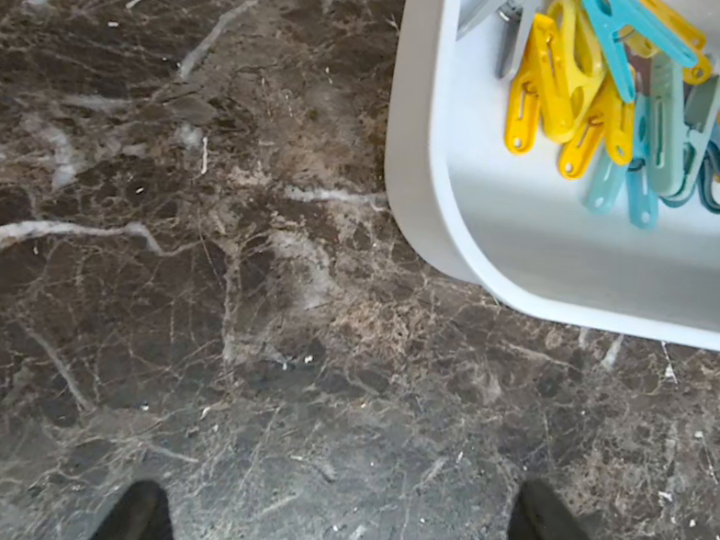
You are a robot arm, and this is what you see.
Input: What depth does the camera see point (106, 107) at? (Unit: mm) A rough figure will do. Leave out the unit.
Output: 203
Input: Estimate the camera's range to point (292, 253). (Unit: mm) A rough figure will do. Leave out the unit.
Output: 230
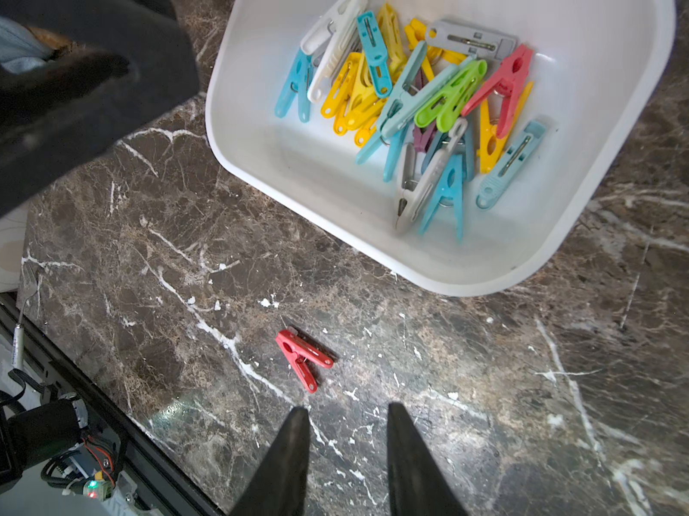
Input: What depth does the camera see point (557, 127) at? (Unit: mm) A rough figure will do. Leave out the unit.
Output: 180
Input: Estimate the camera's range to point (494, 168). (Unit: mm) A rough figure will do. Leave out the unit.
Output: 176
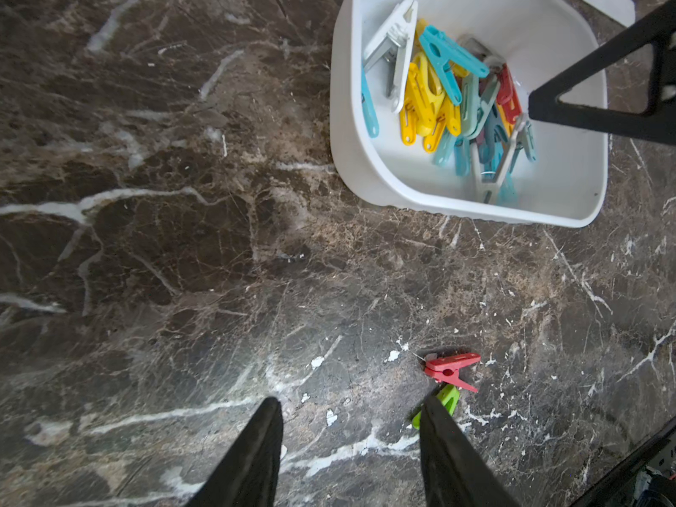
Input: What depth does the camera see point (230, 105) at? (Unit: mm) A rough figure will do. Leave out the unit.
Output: 179
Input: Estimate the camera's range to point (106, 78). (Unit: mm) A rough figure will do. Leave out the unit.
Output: 156
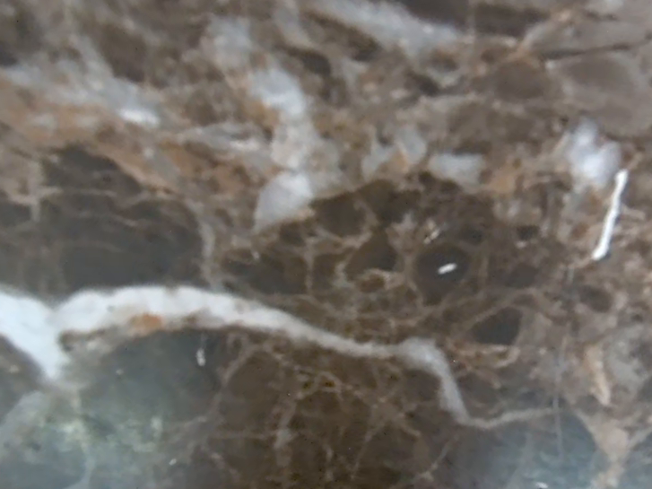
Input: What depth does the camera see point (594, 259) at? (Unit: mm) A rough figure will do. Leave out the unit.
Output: 85
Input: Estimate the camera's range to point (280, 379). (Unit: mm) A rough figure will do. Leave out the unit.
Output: 88
